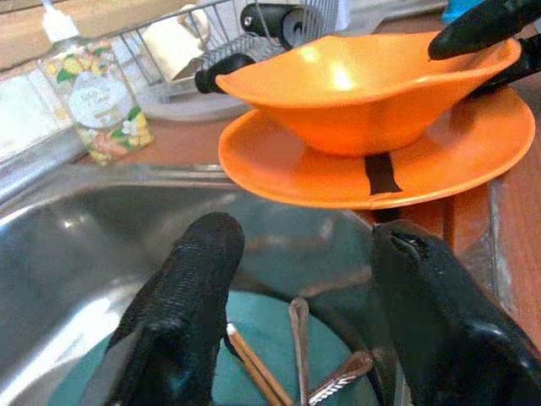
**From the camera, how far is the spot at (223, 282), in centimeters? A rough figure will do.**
The camera is 8 centimeters from the spot at (223, 282).

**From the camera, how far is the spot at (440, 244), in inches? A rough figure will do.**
The camera is 3 inches from the spot at (440, 244).

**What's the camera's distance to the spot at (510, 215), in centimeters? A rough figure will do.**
That's 18 centimeters.

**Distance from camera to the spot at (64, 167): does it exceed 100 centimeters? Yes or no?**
No

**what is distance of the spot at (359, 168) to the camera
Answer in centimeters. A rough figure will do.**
Depth: 22 centimeters.

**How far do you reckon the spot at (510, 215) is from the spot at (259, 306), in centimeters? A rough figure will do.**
~22 centimeters

